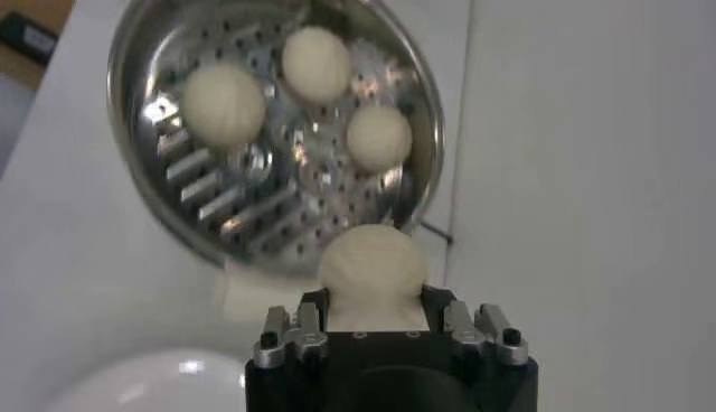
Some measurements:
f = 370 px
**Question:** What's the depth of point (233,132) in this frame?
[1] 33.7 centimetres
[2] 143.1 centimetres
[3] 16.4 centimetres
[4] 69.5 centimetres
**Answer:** 1

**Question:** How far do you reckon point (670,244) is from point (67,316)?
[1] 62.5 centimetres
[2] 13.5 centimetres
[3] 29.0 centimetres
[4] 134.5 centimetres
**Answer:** 1

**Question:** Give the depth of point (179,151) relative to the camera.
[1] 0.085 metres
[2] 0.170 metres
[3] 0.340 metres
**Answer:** 3

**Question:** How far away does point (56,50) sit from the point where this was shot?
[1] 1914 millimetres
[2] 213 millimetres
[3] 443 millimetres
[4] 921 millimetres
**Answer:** 3

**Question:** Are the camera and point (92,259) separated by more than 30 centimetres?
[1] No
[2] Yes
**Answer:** 2

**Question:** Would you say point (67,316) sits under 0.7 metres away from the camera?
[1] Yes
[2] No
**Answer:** 1

